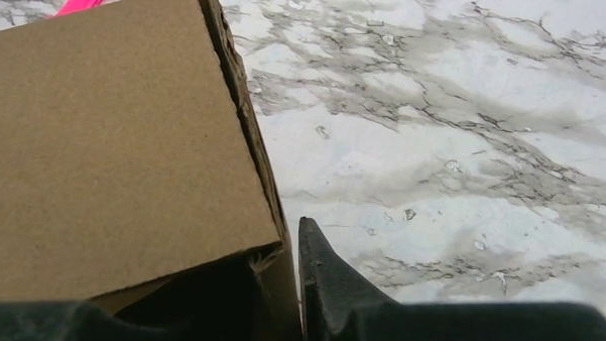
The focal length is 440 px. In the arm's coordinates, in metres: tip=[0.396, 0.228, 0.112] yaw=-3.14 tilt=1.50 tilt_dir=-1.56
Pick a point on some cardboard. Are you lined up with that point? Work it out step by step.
Cardboard: pixel (68, 174)
Going straight down, the gripper lands at: (279, 227)
Gap right in the picture ≈ -0.021 m
Gap up in the picture ≈ -0.037 m, after correcting for the viewing angle (in raw pixels, the point is above the landing spot)
Picture right, in the arm's axes = (cos(yaw), sin(yaw)) = (cos(-3.14), sin(-3.14)) = (-1.000, -0.002)
Picture up, in the arm's axes = (-sin(yaw), cos(yaw)) = (0.002, -1.000)
Move = gap right × picture right + gap up × picture up = -0.021 × (-1.000, -0.002) + (-0.037) × (0.002, -1.000) = (0.021, 0.037) m
New position = tip + move = (0.396, 0.228) + (0.021, 0.037) = (0.417, 0.265) m
Length of the move = √(0.021² + 0.037²) = 0.043 m
Lined up (within 0.02 m)? 0.043 ≥ 0.02, so no
